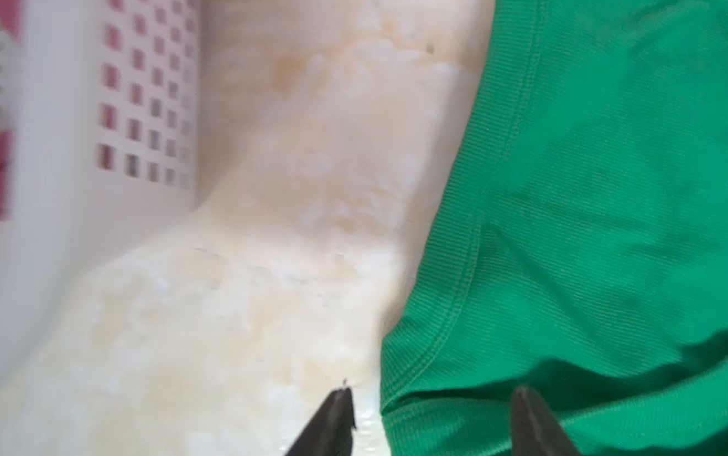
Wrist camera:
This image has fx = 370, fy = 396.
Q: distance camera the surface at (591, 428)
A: 0.157 metres.
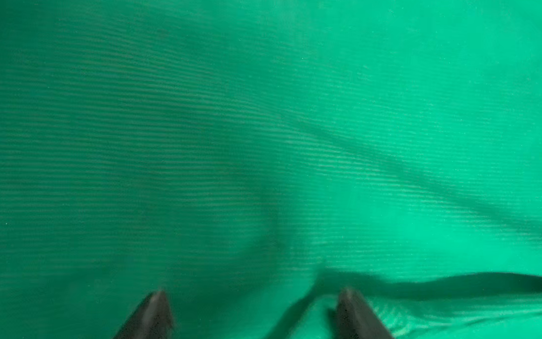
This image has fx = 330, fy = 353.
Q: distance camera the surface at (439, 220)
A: 0.128 metres.
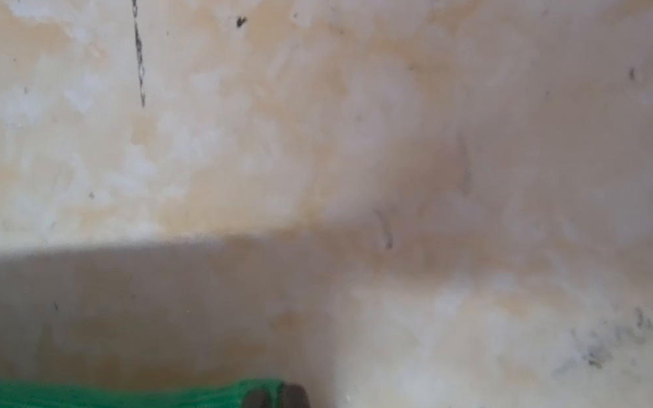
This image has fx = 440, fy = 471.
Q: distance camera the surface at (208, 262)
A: 0.141 metres.
